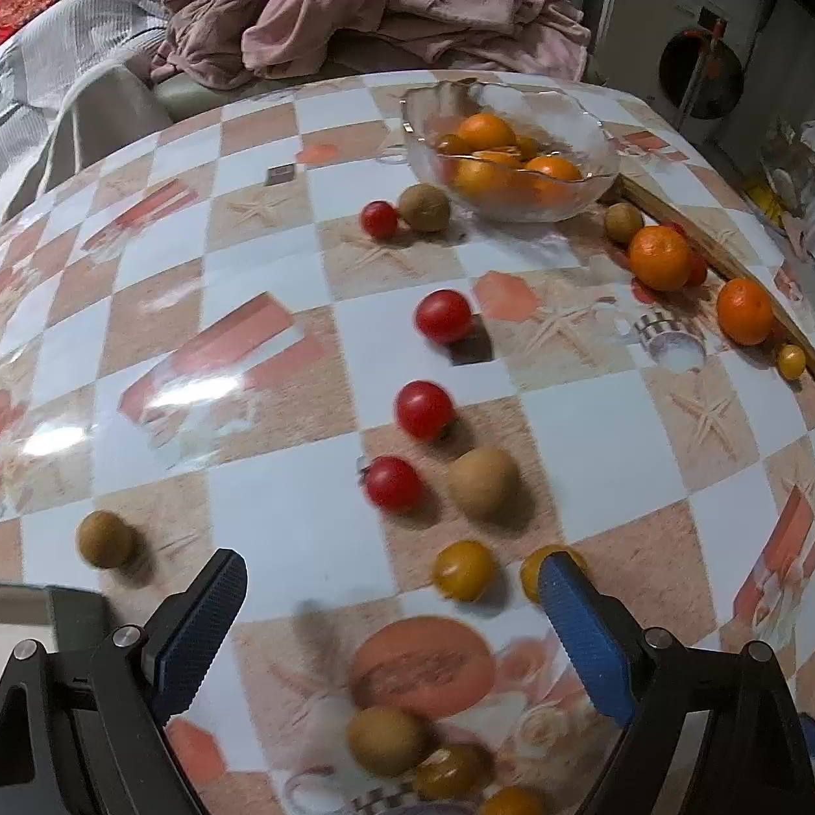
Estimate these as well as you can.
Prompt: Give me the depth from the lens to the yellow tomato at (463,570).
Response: 4.8 in

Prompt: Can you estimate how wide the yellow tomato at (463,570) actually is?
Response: 0.9 in

